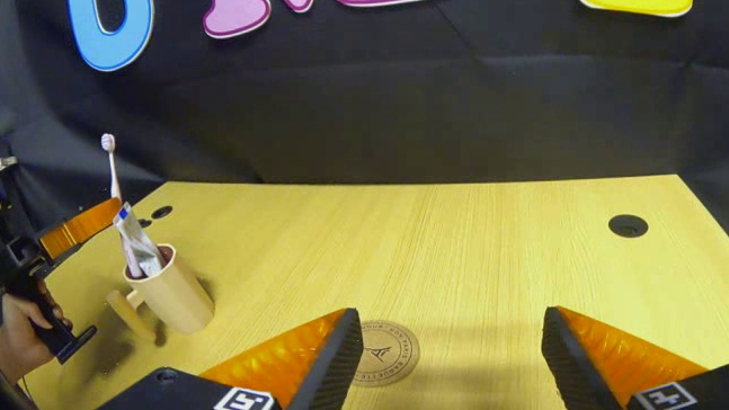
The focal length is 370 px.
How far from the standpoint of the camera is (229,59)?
50.1 cm

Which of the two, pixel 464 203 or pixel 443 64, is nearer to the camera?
pixel 443 64

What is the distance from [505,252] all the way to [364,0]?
15.34 inches

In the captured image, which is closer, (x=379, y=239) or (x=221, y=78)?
(x=379, y=239)

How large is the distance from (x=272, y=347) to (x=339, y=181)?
1.680ft

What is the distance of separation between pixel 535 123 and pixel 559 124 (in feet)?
0.11

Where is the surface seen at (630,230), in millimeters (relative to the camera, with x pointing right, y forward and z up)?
(311, 348, -46)

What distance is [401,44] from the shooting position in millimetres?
418

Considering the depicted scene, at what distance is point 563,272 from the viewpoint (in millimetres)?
332

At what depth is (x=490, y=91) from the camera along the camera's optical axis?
1.401 feet

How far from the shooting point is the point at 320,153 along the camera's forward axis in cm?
59.2

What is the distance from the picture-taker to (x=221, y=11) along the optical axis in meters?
0.44

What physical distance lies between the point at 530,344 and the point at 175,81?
682 millimetres

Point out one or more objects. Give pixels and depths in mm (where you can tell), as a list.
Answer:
- pale wooden bench [501,250]: 391 mm
- toothpaste tube [136,241]
- round coaster [385,353]: 307 mm
- tan wooden cup [172,295]: 350 mm

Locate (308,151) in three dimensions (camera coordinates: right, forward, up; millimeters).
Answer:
(-96, 596, 99)

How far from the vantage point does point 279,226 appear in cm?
54.7

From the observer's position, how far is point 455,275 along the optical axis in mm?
375
